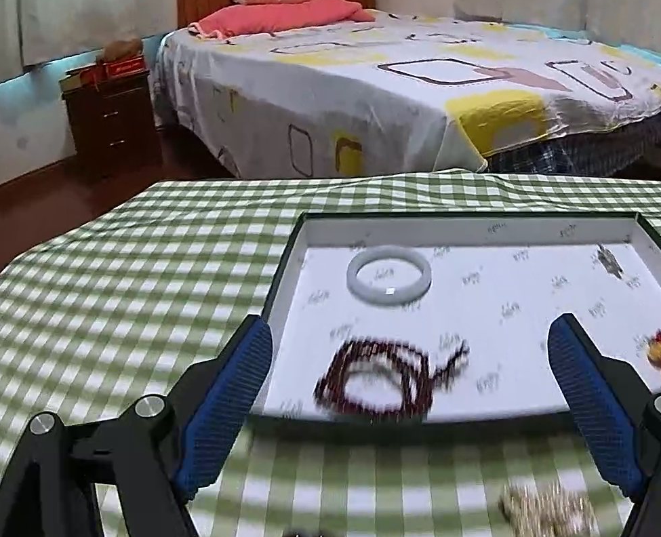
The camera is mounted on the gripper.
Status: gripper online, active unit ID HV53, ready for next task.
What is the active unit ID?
HV53

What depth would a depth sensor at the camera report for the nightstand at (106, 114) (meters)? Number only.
1.708

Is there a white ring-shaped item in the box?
Yes, a white ring-shaped item is in the box.

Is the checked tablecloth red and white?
No, green and white.

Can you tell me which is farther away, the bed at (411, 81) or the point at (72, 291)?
bed

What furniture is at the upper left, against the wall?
A dark wooden nightstand.

